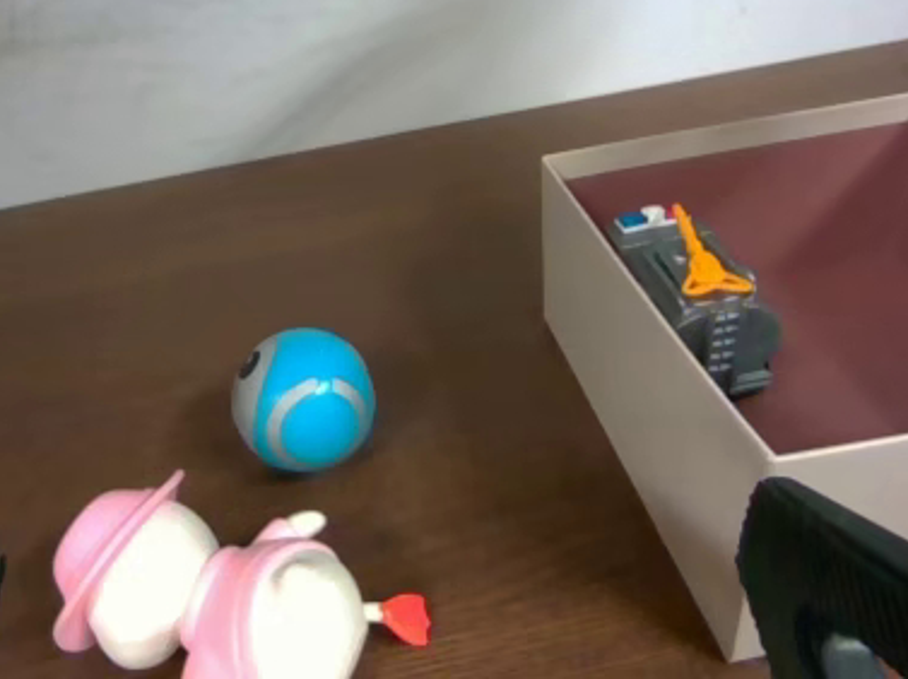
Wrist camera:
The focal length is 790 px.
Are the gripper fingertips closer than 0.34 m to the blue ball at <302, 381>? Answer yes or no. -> yes
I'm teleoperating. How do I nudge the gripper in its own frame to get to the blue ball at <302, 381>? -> 0.028 m to the left, then 0.108 m down, then 0.179 m forward
